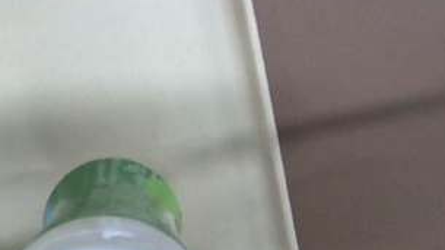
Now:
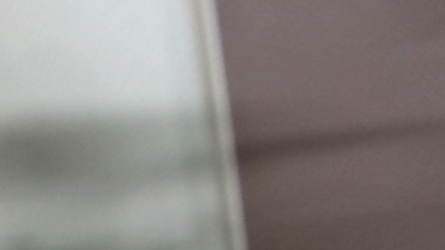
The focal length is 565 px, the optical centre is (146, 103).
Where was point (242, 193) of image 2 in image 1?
[273, 87]
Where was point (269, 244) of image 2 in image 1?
[303, 141]
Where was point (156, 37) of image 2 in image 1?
out of view
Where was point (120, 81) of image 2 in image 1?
out of view
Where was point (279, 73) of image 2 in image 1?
out of view
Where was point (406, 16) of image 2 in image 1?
out of view
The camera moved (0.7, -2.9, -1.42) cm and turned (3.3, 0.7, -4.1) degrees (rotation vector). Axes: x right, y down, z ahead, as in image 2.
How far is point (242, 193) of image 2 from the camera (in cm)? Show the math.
In image 1: (273, 87)
Lens distortion: small
With the camera's turn undone = (273, 87) rotated by (-3.3, -0.7, 4.1) degrees = (265, 128)
Shift in y = 128 - 193 = -65 px
Pixels from centre = 128 - 103 = 25 px
Depth = (focal length × move down - pixels from centre × move ahead) / shift = (565 × (-2.9) - 25 × (-1.42)) / (-65) = (-1638.5 - (-35.5)) / (-65) = -1603 / (-65) = 24.7 cm
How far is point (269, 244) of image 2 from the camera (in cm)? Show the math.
In image 1: (303, 141)
Lens distortion: small
With the camera's turn undone = (303, 141) rotated by (-3.3, -0.7, 4.1) degrees = (292, 185)
Shift in y = 185 - 244 = -59 px
Pixels from centre = 185 - 103 = 82 px
Depth = (focal length × move down - pixels from centre × move ahead) / shift = (565 × (-2.9) - 82 × (-1.42)) / (-59) = (-1638.5 - (-116.44)) / (-59) = -1522.06 / (-59) = 25.8 cm
